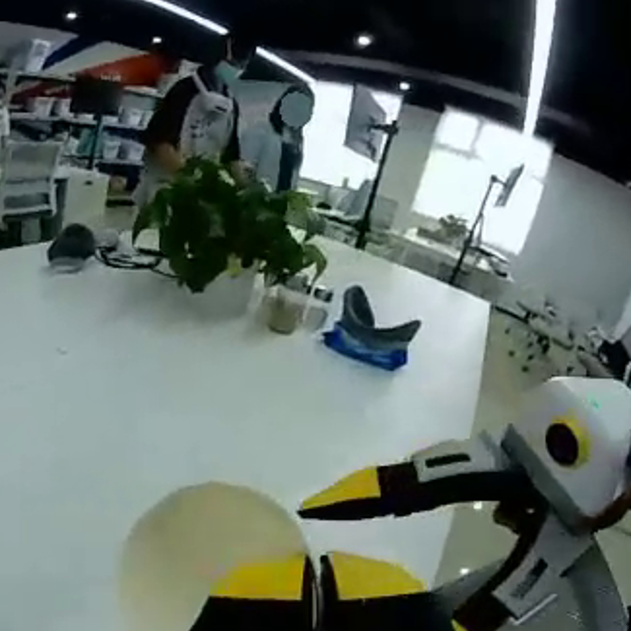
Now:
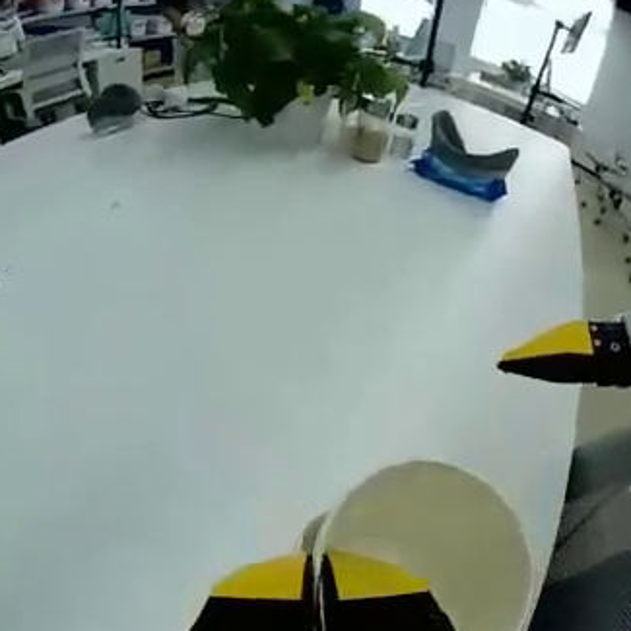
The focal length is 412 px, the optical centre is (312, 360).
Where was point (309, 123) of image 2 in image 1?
[236, 293]
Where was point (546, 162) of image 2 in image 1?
[460, 323]
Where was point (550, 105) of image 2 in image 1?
[480, 259]
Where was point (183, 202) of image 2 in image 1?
[117, 358]
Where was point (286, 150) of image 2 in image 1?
[213, 315]
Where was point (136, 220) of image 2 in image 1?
[76, 368]
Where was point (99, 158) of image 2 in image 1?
[52, 296]
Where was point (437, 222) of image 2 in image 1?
[335, 392]
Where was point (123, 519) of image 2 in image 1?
[44, 609]
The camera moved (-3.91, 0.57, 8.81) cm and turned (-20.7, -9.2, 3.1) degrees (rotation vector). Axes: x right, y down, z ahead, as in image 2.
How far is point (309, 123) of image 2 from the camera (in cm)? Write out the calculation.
Same point in image 1: (236, 293)
Lens distortion: too large to triangulate
Estimated depth ≈ 67.1 cm
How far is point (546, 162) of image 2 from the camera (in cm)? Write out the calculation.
Same point in image 1: (460, 323)
Lens distortion: too large to triangulate
Estimated depth ≈ 99.7 cm
